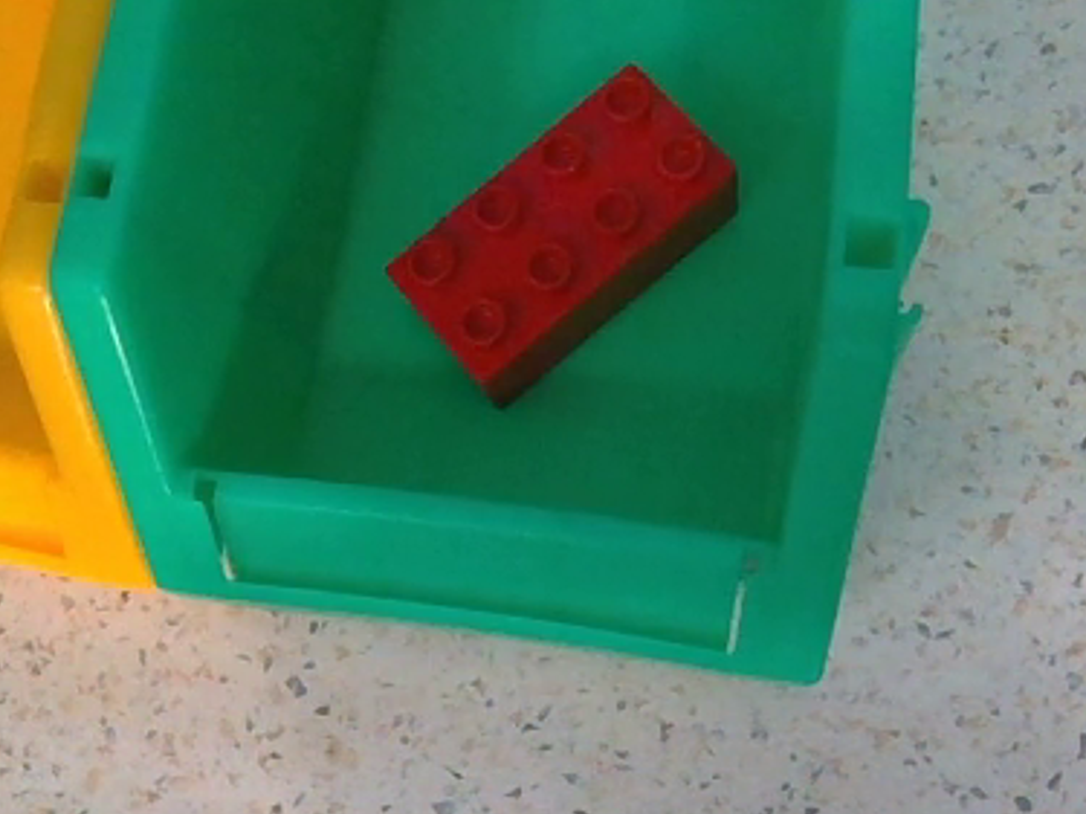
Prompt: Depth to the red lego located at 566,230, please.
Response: 21.8 centimeters

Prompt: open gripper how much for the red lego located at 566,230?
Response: 3.5 centimeters

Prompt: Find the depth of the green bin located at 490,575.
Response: 19.2 centimeters

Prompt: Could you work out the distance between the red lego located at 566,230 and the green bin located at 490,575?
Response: 7.1 centimeters

